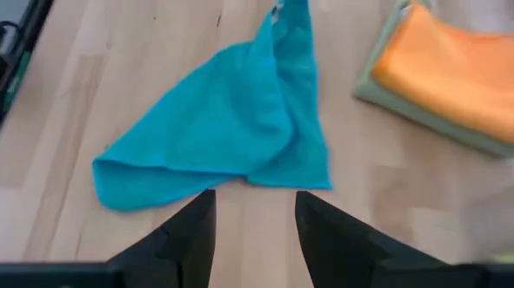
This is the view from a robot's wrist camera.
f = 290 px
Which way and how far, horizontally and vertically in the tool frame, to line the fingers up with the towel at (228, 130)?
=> left: 2.0 cm, down: 3.1 cm
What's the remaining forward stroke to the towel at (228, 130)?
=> about 21.8 cm
